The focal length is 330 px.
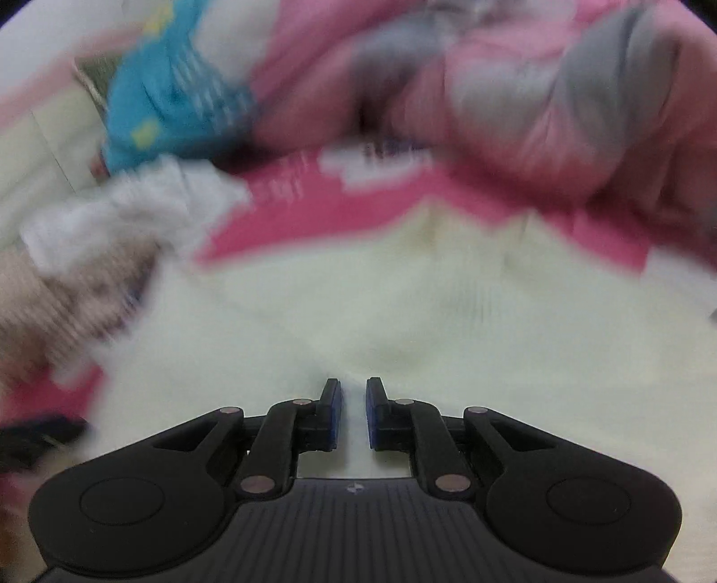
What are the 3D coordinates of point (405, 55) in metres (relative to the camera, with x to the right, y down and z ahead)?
(0.059, -0.306, 0.317)

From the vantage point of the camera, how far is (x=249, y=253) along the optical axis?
29.9 centimetres

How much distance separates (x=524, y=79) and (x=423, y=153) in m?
0.205

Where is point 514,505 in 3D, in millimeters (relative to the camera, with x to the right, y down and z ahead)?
(29, 35, 48)

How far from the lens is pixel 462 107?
229 mm

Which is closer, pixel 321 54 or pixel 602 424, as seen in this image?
pixel 602 424

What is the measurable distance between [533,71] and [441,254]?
0.579ft

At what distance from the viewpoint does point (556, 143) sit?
0.623ft

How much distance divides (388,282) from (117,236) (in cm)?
32.0

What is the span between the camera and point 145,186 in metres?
0.370

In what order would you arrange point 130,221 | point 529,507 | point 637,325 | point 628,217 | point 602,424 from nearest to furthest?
point 529,507
point 602,424
point 637,325
point 628,217
point 130,221

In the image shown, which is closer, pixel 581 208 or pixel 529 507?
pixel 529 507

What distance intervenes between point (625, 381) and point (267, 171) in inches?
18.97

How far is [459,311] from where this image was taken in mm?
165

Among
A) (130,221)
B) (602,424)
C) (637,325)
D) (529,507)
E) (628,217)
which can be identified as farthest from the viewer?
(130,221)

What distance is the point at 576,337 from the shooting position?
13.9 centimetres

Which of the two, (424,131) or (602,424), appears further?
(424,131)

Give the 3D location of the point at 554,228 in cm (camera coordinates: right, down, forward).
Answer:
(15.3, -6.2, 22.2)

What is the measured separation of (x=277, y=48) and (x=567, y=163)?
0.354 metres

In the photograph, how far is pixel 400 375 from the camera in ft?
0.490

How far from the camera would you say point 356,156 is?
1.419 feet

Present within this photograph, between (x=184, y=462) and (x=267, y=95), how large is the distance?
1.452 ft

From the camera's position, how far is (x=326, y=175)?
404 millimetres
